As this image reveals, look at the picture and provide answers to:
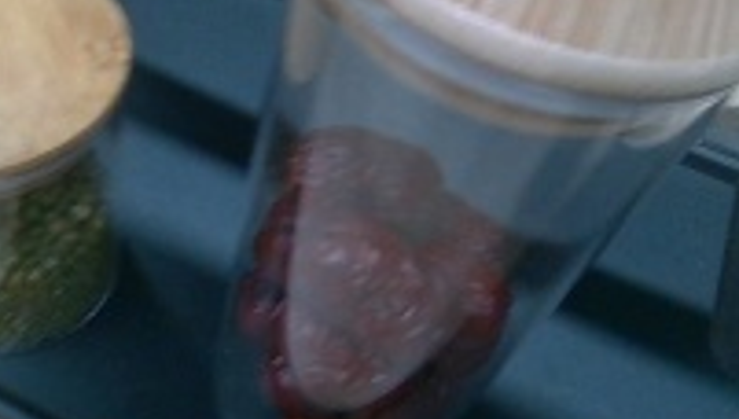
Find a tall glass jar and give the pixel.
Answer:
(409, 255)

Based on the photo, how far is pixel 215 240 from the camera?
10.12 inches

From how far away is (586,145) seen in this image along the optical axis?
0.103m

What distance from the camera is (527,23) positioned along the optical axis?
0.293 feet

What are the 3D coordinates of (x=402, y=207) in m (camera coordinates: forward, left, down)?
(0.120, -0.005, 0.000)

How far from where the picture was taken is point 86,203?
178 millimetres

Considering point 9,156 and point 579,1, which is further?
point 9,156

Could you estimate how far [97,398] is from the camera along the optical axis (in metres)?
0.220

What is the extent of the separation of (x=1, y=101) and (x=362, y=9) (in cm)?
9.4

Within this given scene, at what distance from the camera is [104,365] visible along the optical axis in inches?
8.89

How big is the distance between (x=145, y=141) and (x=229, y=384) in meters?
0.103

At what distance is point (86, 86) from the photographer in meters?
0.161

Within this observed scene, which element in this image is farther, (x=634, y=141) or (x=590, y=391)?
(x=590, y=391)

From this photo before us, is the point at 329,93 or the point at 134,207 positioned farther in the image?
the point at 134,207

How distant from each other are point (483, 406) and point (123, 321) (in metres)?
0.109

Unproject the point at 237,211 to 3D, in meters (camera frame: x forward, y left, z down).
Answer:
(0.265, 0.044, 0.000)

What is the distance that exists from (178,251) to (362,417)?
0.104m

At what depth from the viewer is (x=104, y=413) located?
21.8 centimetres
